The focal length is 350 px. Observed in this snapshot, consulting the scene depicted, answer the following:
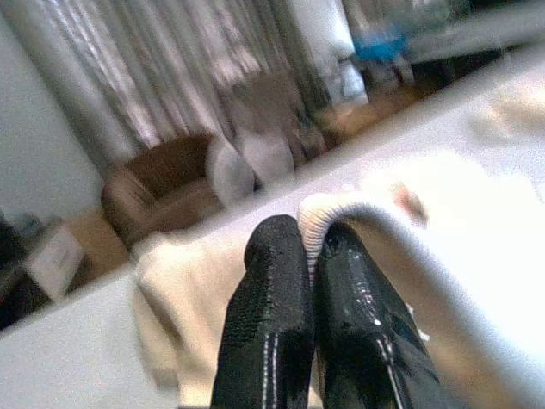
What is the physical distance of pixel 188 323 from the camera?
263 mm

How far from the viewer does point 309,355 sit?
6.1cm

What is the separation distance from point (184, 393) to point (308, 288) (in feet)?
0.784

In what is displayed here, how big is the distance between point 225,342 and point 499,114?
1.859 feet

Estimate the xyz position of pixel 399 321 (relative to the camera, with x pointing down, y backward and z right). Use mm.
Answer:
(21, -63, 23)

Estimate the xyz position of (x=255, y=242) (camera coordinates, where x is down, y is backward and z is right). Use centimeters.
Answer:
(0.8, -7.6, -0.4)

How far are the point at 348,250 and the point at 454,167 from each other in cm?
36.9

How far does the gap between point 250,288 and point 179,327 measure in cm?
22.3

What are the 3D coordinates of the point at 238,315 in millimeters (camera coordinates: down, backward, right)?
(20, -64, -6)

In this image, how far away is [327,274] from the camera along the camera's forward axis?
71 mm

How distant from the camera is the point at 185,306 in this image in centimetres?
27.0

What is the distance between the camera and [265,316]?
6.0 centimetres

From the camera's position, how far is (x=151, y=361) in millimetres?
299

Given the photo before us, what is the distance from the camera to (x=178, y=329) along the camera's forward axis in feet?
0.874

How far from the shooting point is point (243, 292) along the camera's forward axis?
6.8cm

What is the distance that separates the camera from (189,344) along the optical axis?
257mm

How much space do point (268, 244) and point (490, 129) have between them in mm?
528
